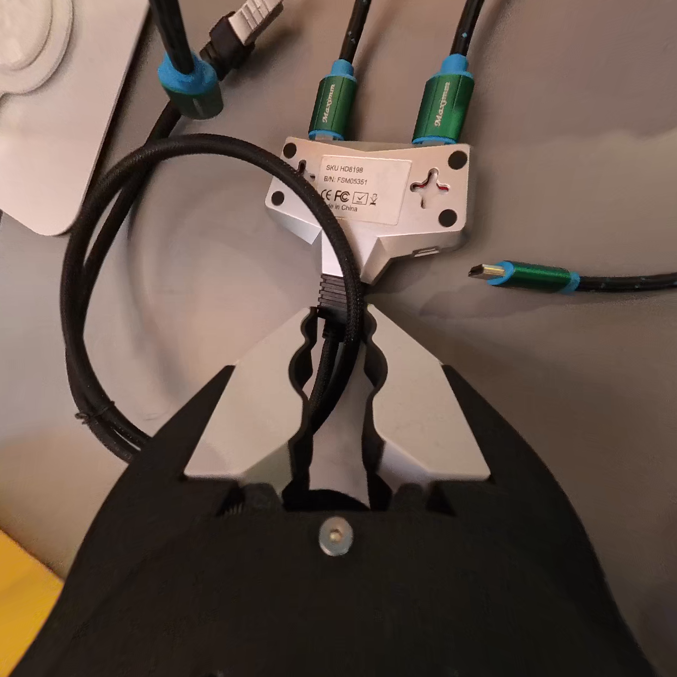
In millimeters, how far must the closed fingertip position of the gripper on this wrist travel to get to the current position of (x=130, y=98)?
182

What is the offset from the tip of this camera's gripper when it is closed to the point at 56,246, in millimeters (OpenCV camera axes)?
(-193, -47, 43)

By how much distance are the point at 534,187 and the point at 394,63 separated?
0.09m

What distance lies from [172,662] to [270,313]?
142mm

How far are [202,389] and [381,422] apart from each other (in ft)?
0.17

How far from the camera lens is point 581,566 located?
4.9 cm

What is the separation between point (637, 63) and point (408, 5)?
0.10m

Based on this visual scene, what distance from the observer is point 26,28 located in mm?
170

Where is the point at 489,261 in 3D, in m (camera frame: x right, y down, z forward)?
(0.074, -0.037, 0.139)

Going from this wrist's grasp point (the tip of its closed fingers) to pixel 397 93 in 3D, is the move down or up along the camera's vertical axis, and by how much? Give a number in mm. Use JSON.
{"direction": "up", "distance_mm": 105}

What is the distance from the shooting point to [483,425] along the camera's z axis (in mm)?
74

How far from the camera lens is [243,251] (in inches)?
6.52

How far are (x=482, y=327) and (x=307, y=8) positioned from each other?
18.5cm

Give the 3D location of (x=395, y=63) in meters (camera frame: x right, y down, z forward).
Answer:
(0.028, -0.135, 0.139)

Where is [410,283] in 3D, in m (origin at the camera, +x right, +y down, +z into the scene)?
(0.037, -0.029, 0.148)

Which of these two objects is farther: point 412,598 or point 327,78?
point 327,78

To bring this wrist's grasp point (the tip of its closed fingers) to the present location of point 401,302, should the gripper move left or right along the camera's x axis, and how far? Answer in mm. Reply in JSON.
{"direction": "right", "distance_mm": 33}

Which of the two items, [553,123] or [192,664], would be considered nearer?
[192,664]

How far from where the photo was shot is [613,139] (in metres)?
0.12

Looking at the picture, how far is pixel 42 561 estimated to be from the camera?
0.736ft

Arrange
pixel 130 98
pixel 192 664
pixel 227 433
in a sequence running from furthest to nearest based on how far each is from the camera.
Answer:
pixel 130 98
pixel 227 433
pixel 192 664

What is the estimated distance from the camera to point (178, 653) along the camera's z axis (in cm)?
3.8

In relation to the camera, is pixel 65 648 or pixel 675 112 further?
pixel 675 112

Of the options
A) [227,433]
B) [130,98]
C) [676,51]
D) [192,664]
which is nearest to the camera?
[192,664]

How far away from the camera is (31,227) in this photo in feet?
0.63

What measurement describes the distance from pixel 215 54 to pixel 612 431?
267 millimetres

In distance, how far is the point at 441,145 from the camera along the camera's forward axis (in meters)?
0.12
